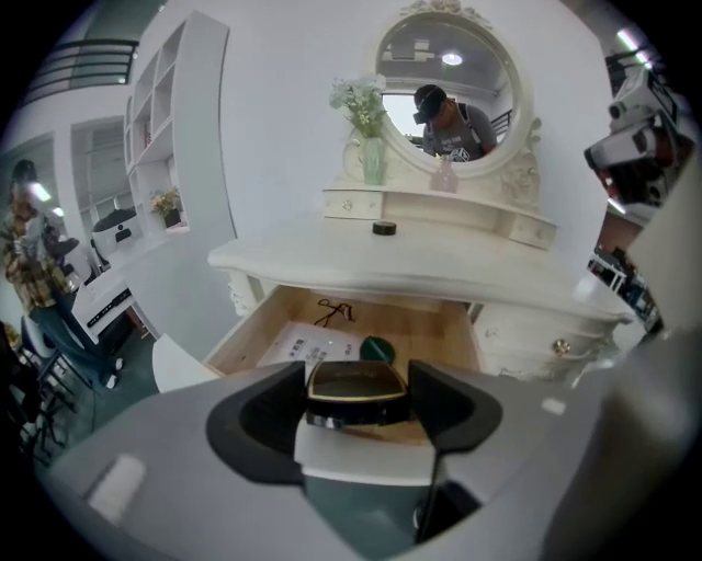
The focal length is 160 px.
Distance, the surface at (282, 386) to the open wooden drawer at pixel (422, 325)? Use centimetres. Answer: about 27.1 cm
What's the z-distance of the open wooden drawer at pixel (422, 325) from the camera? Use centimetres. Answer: about 29.1 cm
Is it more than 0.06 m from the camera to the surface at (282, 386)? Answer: yes
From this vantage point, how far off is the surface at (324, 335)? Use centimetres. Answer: about 27.8 cm
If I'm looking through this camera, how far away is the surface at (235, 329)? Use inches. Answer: about 7.3 in
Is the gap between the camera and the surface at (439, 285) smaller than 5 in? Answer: no
